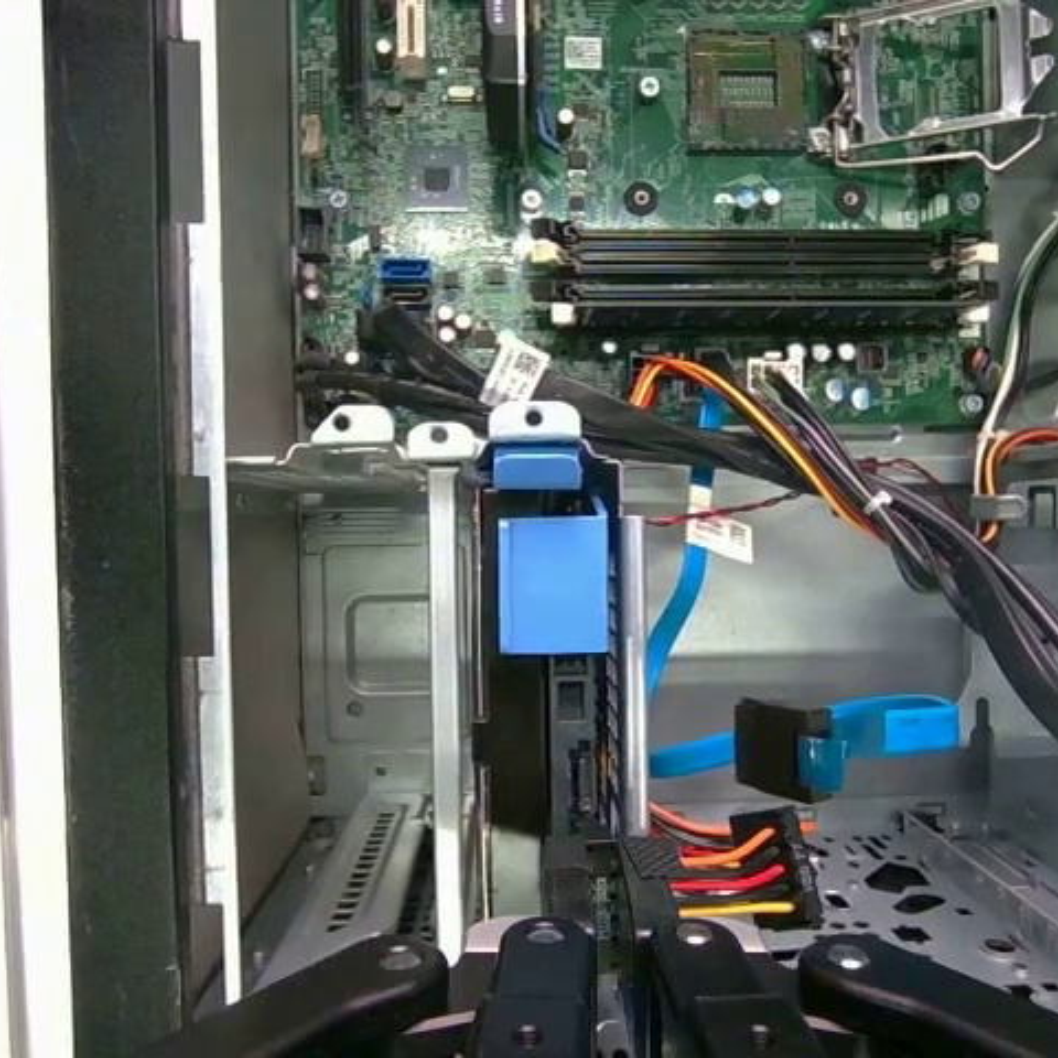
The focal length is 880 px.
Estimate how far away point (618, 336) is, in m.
0.30
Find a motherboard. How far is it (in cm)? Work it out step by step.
Position in the image: (585, 177)
Edge pixels: (298, 213), (986, 213)
Size in the image = 986 - 298 = 688 px
Physical size ≈ 24.5 cm
Distance from the camera = focal length * physical size / size in the image = 880 * 24.5 / 688 = 31.3 cm
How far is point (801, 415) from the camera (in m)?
0.27
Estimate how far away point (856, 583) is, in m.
0.33
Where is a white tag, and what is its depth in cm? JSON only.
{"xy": [516, 373], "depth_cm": 23.7}
